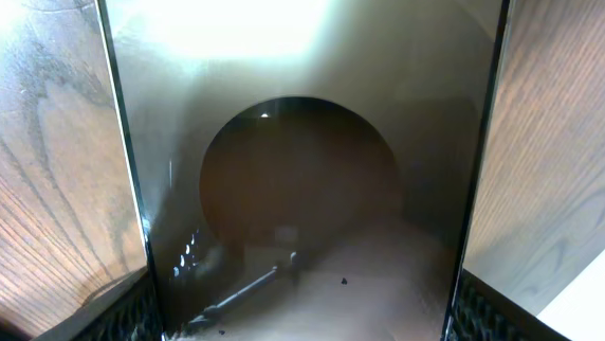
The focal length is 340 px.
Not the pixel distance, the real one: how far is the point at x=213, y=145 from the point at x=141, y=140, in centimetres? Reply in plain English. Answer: The distance of the point at x=213, y=145 from the point at x=141, y=140 is about 1.7 cm.
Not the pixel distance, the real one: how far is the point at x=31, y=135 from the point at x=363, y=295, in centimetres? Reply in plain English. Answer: The distance of the point at x=31, y=135 from the point at x=363, y=295 is about 21.5 cm.
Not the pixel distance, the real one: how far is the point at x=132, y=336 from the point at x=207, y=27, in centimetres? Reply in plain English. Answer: The distance of the point at x=132, y=336 from the point at x=207, y=27 is about 7.5 cm.
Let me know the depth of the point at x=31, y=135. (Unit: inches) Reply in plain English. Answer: The estimated depth of the point at x=31, y=135 from the camera is 8.0 in.
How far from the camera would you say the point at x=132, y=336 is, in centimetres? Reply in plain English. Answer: The distance between the lens and the point at x=132, y=336 is 8.5 cm.
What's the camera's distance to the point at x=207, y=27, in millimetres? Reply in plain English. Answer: The point at x=207, y=27 has a depth from the camera of 73 mm.
